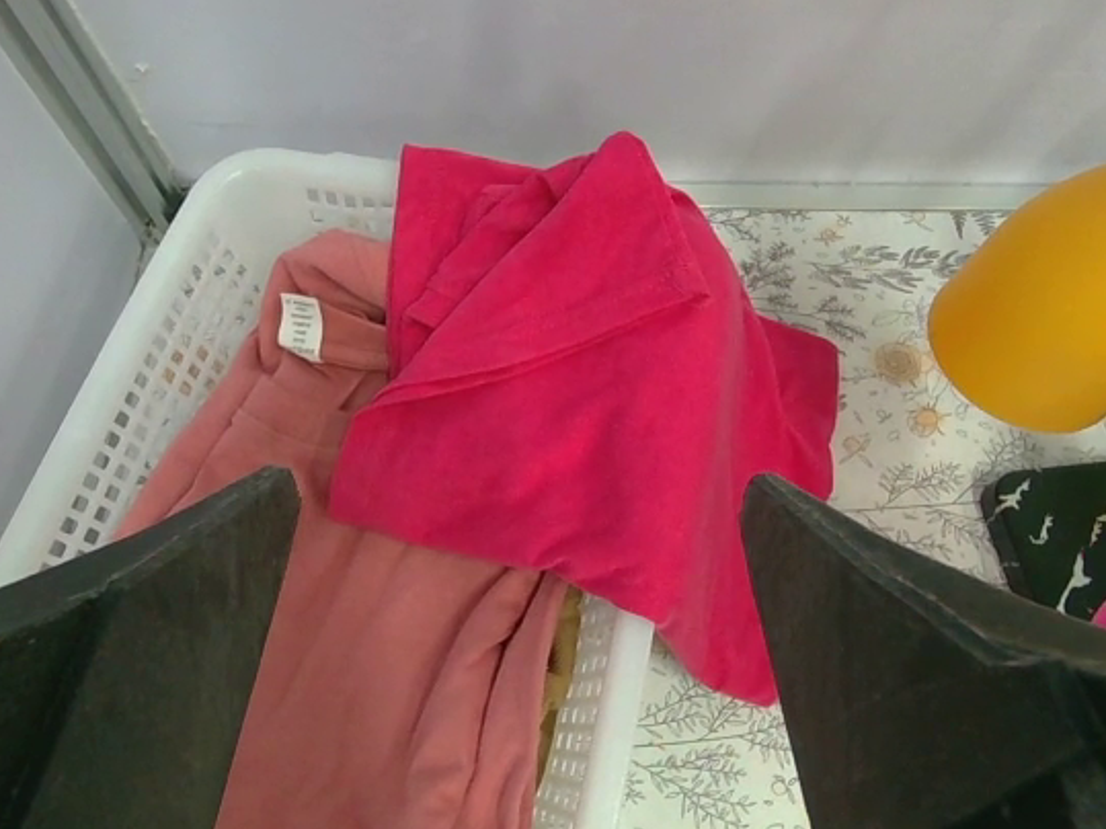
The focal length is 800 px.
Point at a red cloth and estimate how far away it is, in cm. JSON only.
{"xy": [589, 397], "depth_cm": 34.7}
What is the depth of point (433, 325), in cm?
37.8
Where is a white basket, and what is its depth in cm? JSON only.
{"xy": [261, 202], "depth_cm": 42.0}
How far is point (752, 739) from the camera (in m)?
0.385
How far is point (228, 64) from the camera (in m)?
0.462
